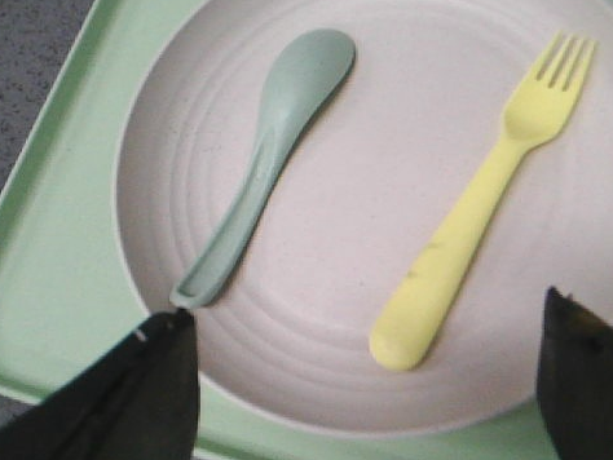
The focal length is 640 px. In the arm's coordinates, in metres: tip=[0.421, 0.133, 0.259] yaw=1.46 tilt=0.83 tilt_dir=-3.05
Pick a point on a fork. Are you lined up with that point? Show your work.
Fork: at (485, 202)
Spot straight below the gripper: (440, 413)
Gap right in the image ≈ 0.023 m
Gap up in the image ≈ 0.081 m
Image right, in the arm's axes = (cos(yaw), sin(yaw)) = (cos(1.46), sin(1.46)) = (0.111, 0.994)
Image up, in the arm's axes = (-sin(yaw), cos(yaw)) = (-0.994, 0.111)
Move = gap right × image right + gap up × image up = 0.023 × (0.111, 0.994) + 0.081 × (-0.994, 0.111) = (-0.078, 0.032) m
Goal = tip + move = (0.421, 0.133) + (-0.078, 0.032) = (0.343, 0.165) m
Length of the move = √((-0.078)² + 0.032²) = 0.084 m
Lined up (within 0.02 m)? 0.084 ≥ 0.02, so no
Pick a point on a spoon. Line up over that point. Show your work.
Spoon: at (272, 150)
Spot straight below the gripper: (440, 413)
Gap right in the image ≈ -0.067 m
Gap up in the image ≈ 0.114 m
Image right, in the arm's axes = (cos(yaw), sin(yaw)) = (cos(1.46), sin(1.46)) = (0.111, 0.994)
Image up, in the arm's axes = (-sin(yaw), cos(yaw)) = (-0.994, 0.111)
Move = gap right × image right + gap up × image up = -0.067 × (0.111, 0.994) + 0.114 × (-0.994, 0.111) = (-0.121, -0.054) m
Goal = tip + move = (0.421, 0.133) + (-0.121, -0.054) = (0.300, 0.079) m
Length of the move = √((-0.121)² + (-0.054)²) = 0.133 m
Lined up before moving (within 0.02 m)? 0.133 ≥ 0.02, so no
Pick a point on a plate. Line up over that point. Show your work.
Plate: at (395, 162)
Spot straight below the gripper: (440, 413)
Gap right in the image ≈ -0.014 m
Gap up in the image ≈ 0.106 m
Image right, in the arm's axes = (cos(yaw), sin(yaw)) = (cos(1.46), sin(1.46)) = (0.111, 0.994)
Image up, in the arm's axes = (-sin(yaw), cos(yaw)) = (-0.994, 0.111)
Move = gap right × image right + gap up × image up = -0.014 × (0.111, 0.994) + 0.106 × (-0.994, 0.111) = (-0.107, -0.002) m
Goal = tip + move = (0.421, 0.133) + (-0.107, -0.002) = (0.314, 0.131) m
Length of the move = √((-0.107)² + (-0.002)²) = 0.107 m
Lined up before moving (within 0.02 m)? 0.107 ≥ 0.02, so no
